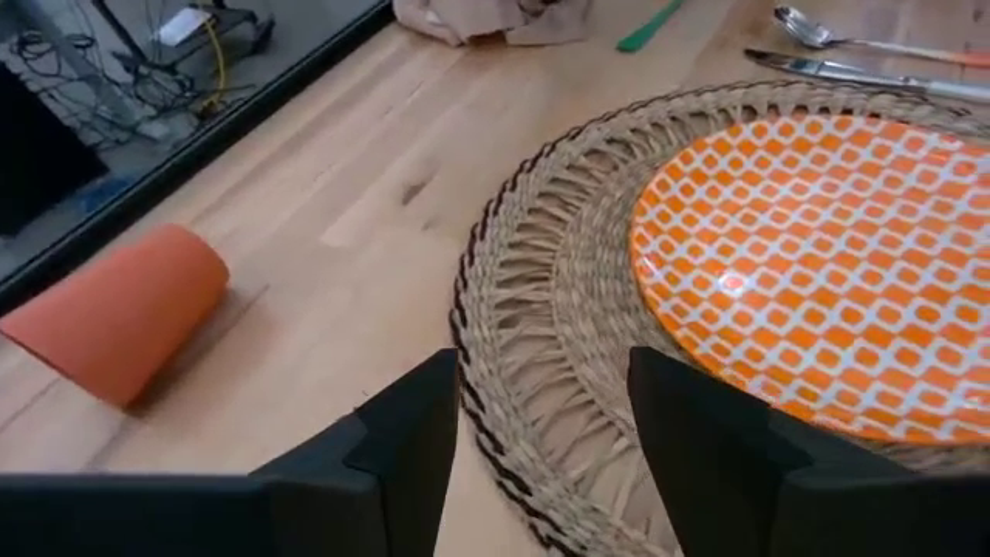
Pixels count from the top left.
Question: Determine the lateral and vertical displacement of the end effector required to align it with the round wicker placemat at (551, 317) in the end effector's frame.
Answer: right: 1.9cm, then down: 6.1cm

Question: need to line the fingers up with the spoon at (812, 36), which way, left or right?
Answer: right

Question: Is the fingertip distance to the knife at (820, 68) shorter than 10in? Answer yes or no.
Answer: no

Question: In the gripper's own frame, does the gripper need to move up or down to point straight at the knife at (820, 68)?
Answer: up

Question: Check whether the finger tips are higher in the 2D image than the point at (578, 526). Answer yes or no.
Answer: yes

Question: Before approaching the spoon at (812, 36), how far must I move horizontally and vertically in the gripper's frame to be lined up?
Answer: right: 24.7cm, then up: 10.7cm

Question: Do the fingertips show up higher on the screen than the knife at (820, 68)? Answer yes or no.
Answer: no

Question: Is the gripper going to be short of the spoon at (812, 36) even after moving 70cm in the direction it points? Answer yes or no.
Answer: no

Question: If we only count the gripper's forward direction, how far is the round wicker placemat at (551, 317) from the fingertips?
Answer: 16.8cm

